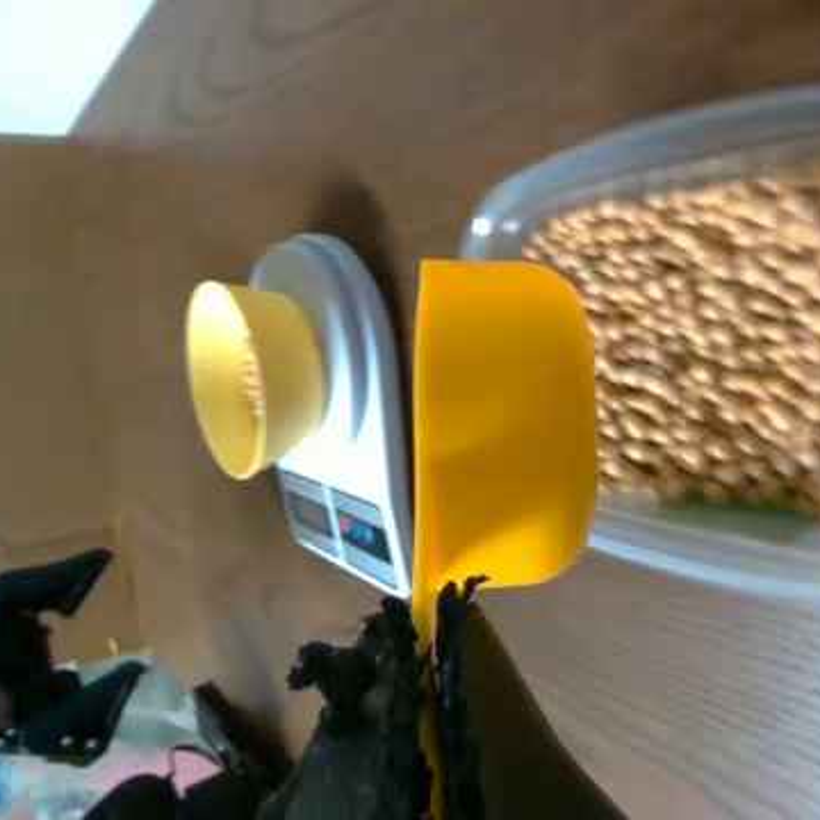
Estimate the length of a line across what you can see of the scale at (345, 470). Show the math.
Physical size ~ 21.8 cm
Edge pixels: (313, 236), (359, 574)
Size in pixels = sqrt((359 - 313)**2 + (574 - 236)**2) = 341 px
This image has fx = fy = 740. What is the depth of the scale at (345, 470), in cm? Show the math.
Distance = focal length * physical size / size in pixels = 740 * 21.8 / 341 = 47.3 cm
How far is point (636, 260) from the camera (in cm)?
22.9
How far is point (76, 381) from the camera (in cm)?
114.2
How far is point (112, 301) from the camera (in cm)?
100.4
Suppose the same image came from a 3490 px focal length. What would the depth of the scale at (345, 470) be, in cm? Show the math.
Distance = focal length * physical size / size in pixels = 3490 * 21.8 / 341 = 223.1 cm
